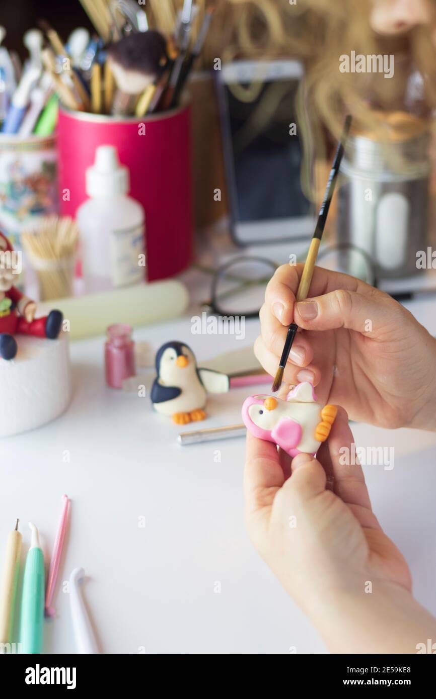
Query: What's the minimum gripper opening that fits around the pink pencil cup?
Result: about 11.7cm
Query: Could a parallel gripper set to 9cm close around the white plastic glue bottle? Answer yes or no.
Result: yes
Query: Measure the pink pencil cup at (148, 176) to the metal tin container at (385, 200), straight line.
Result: about 18.8cm
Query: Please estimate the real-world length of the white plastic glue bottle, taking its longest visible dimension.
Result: about 10.7cm
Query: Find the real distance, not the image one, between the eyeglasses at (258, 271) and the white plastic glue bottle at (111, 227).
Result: about 14.8cm
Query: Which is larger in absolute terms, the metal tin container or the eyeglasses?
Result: the eyeglasses
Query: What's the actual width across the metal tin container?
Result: about 7.0cm
